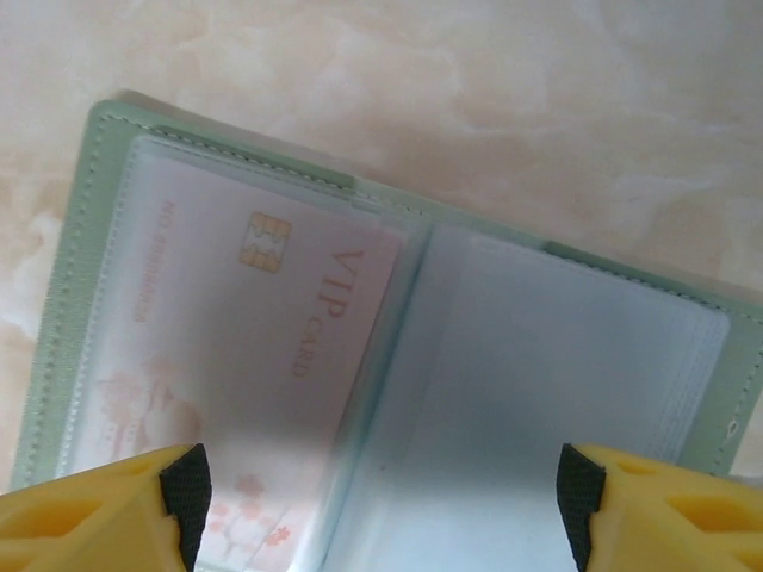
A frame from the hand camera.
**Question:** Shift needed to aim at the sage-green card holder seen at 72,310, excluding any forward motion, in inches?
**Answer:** About 2.7 inches left and 0.9 inches up.

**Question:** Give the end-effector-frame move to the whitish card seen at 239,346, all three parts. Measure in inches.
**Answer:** 1.3 inches left, 0.7 inches up and 0.7 inches forward in the gripper frame.

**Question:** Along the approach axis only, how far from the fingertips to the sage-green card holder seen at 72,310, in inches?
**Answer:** 0.9 inches in the pointing direction.

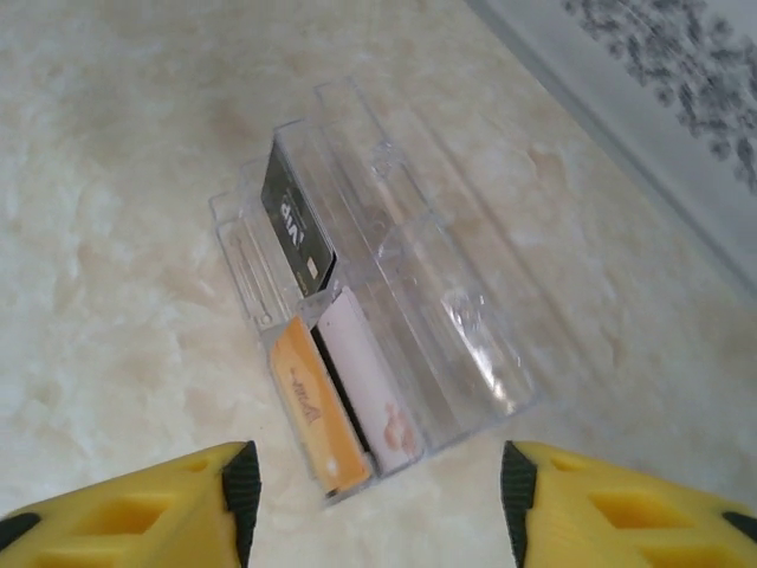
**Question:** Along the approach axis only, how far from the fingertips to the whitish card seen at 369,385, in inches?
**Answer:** 4.3 inches in the pointing direction.

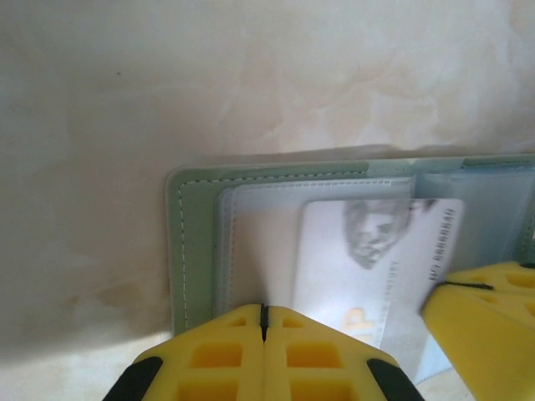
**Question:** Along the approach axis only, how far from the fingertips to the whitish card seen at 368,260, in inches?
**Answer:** 0.6 inches in the pointing direction.

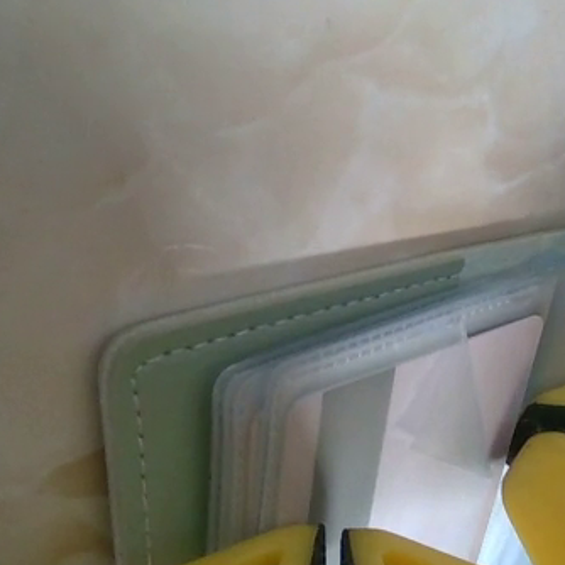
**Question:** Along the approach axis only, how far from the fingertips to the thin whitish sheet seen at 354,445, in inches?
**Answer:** 0.4 inches in the pointing direction.

